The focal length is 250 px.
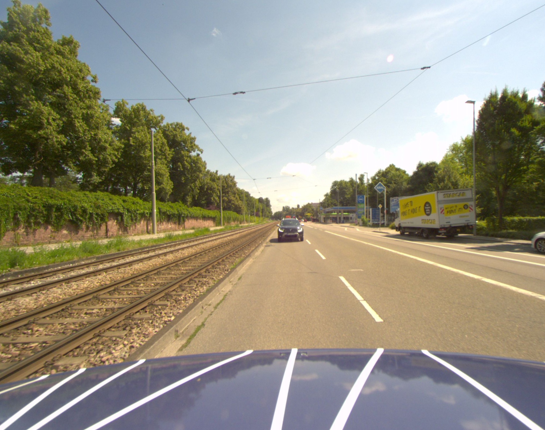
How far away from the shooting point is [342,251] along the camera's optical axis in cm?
1246

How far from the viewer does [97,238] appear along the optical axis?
62.9ft

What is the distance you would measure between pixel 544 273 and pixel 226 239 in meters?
20.3

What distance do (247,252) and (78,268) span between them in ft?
21.6

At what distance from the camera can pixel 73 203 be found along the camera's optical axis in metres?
17.2

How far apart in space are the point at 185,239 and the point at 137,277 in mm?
12801

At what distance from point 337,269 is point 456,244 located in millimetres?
11743

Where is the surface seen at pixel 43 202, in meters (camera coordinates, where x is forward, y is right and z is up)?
(15.46, -12.65, 0.69)

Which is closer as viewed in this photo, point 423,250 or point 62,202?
point 423,250

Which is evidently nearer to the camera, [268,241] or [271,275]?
[271,275]

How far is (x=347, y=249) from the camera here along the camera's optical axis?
42.5 ft

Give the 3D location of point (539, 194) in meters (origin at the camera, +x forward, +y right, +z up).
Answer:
(25.87, 30.08, 2.27)

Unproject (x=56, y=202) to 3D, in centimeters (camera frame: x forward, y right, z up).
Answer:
(1615, -1253, 72)

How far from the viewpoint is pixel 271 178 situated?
25878 millimetres

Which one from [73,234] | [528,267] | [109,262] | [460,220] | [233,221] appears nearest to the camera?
[528,267]

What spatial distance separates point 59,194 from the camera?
653 inches

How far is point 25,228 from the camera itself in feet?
48.8

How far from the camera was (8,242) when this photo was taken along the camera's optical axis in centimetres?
1407

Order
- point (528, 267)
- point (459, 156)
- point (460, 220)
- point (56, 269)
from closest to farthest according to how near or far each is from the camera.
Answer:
point (528, 267)
point (56, 269)
point (460, 220)
point (459, 156)

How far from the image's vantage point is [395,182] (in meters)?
44.5

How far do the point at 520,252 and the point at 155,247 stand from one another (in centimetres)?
1929

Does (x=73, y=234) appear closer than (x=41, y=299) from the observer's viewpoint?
No

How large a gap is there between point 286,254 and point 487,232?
16450mm
